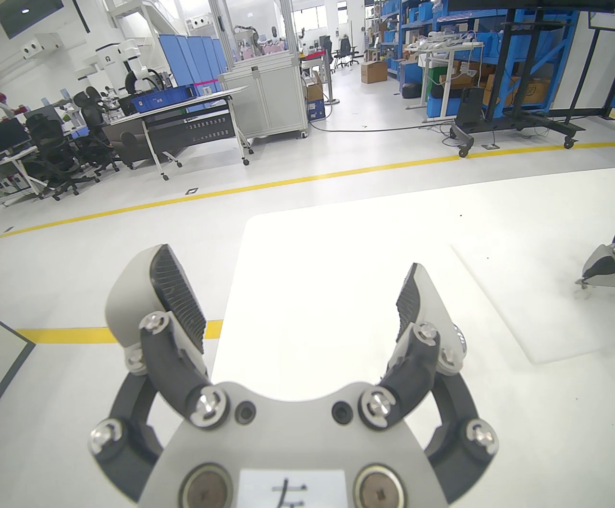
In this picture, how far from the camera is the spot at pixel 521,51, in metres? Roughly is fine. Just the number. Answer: 1.63
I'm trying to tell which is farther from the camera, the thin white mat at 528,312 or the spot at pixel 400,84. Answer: spot at pixel 400,84
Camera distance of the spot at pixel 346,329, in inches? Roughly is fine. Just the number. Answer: 12
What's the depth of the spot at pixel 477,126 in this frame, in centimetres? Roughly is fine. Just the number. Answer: 199
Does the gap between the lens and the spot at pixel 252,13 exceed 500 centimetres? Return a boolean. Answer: false
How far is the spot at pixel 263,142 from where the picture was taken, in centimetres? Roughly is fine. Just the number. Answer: 301
